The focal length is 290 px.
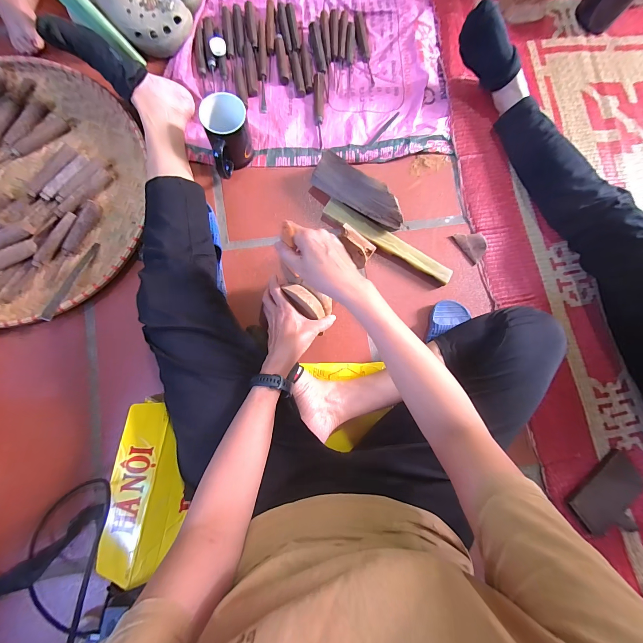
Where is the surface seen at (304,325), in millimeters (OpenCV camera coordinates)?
(-28, 6, 461)

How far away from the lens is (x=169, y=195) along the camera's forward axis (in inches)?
18.63

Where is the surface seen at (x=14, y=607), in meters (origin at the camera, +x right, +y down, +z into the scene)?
(-0.464, 0.432, 0.433)

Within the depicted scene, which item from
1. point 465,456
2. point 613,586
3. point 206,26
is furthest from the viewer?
point 206,26

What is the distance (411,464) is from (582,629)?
0.796 ft

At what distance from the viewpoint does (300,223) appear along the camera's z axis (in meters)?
0.591

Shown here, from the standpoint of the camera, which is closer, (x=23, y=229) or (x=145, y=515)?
(x=145, y=515)

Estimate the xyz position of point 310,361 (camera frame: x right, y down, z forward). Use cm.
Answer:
(-2.0, 7.7, 54.7)

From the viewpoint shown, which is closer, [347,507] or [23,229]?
[347,507]

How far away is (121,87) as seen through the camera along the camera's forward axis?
50.8cm

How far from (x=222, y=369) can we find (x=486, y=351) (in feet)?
1.307

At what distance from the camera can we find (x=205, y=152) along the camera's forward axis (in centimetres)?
59.2

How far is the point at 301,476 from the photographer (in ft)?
1.339

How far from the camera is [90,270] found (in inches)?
20.73

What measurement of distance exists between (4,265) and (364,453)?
71.2cm

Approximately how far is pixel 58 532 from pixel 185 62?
35.28 inches

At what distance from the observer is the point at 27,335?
48.9cm

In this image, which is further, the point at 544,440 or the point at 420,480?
the point at 544,440

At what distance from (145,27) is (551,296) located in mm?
979

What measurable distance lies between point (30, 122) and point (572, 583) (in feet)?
3.228

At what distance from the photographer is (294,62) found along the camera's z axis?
0.619 m

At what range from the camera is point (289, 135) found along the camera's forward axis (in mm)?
602

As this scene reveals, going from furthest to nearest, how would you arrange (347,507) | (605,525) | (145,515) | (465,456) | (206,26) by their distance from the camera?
(206,26) → (605,525) → (145,515) → (347,507) → (465,456)
